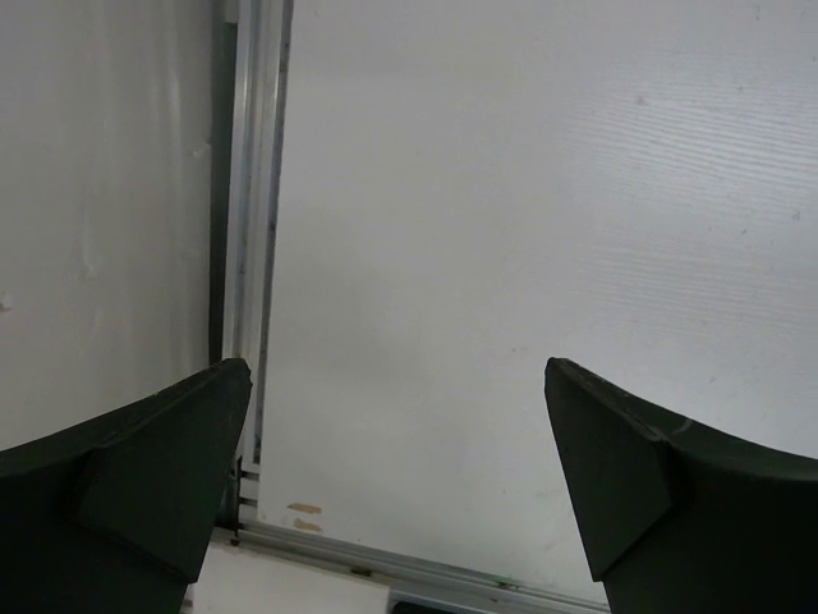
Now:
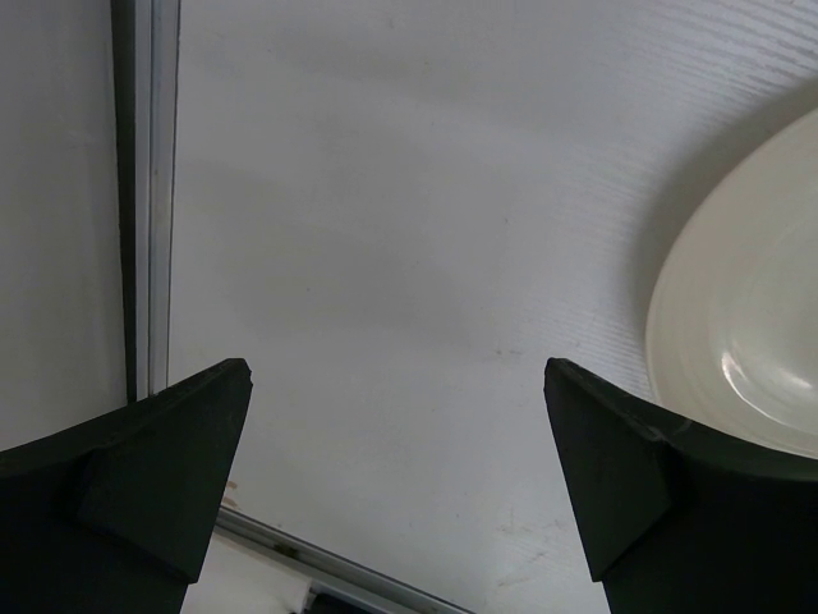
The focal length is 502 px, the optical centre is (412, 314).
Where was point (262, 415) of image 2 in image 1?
[342, 439]
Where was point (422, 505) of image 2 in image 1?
[475, 490]
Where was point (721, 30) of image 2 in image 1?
[607, 136]
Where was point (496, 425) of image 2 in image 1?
[521, 407]
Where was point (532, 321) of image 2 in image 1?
[533, 324]
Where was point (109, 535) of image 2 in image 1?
on the gripper
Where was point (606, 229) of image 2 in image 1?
[569, 255]
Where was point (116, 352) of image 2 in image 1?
hidden
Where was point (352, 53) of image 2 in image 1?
[396, 172]
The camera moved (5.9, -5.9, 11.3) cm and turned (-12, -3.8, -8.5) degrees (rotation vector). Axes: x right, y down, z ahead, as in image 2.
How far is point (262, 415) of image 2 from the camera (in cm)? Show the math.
In image 1: (342, 439)
Lens distortion: small
Without the rotation = (342, 439) rotated by (12, 3.8, 8.5) degrees = (368, 322)
Disparity in x = 368 - 262 = 106 px
Pixels from centre = 368 - 412 = -44 px
Depth = (focal length * move right - pixels from centre * move ahead) / disparity = (502 * 5.9 - (-44) * 11.3) / 106 = (2961.8 - (-497.2)) / 106 = 3459 / 106 = 32.6 cm
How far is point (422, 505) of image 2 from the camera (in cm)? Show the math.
In image 1: (475, 490)
Lens distortion: small
Without the rotation = (475, 490) rotated by (12, 3.8, 8.5) degrees = (487, 389)
Disparity in y = 389 - 505 = -116 px
Pixels from centre = 389 - 314 = 75 px
Depth = (focal length * move down - pixels from centre * move ahead) / disparity = (502 * (-5.9) - 75 * 11.3) / (-116) = (-2961.8 - 847.5) / (-116) = -3809.3 / (-116) = 32.8 cm
